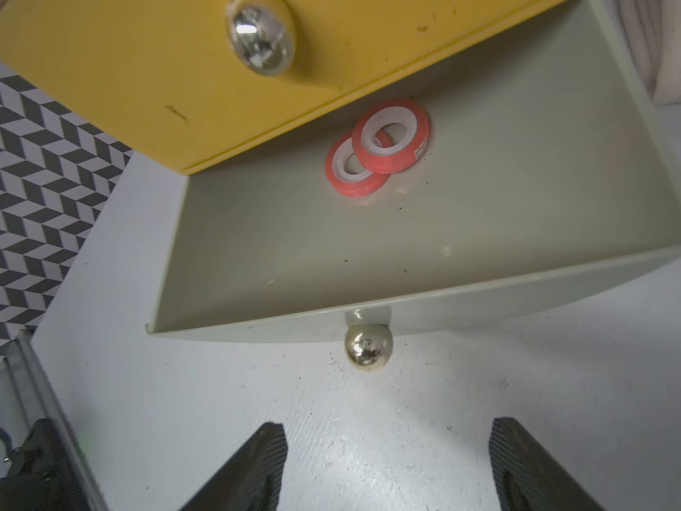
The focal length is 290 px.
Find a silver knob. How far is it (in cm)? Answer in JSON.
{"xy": [257, 16], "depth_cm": 8.1}
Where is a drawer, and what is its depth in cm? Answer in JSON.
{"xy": [137, 62], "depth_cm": 10.1}
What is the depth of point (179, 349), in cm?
26.6
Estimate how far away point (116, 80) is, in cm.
10.6
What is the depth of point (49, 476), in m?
0.28
